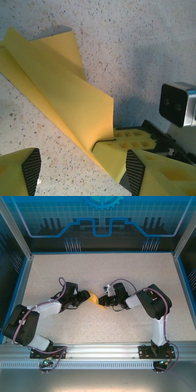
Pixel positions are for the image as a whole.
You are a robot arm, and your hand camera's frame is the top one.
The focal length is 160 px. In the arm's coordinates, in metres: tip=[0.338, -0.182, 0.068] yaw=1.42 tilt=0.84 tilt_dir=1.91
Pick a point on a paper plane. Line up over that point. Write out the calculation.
Paper plane: pixel (52, 86)
Spot straight below the gripper: (36, 132)
Offset right in the image: about 0.008 m
Offset up in the image: about 0.040 m
Image right, in the arm's axes = (cos(yaw), sin(yaw)) = (cos(1.42), sin(1.42)) = (0.150, 0.989)
Image up, in the arm's axes = (-sin(yaw), cos(yaw)) = (-0.989, 0.150)
Move = offset right * image right + offset up * image up = 0.008 * (0.150, 0.989) + 0.040 * (-0.989, 0.150) = (-0.038, 0.014) m
New position = tip + move = (0.338, -0.182) + (-0.038, 0.014) = (0.300, -0.168) m
Distance to move = sqrt((-0.038)^2 + 0.014^2) = 0.040 m
Lined up before moving (within 0.02 m)? 0.040 >= 0.02, so no
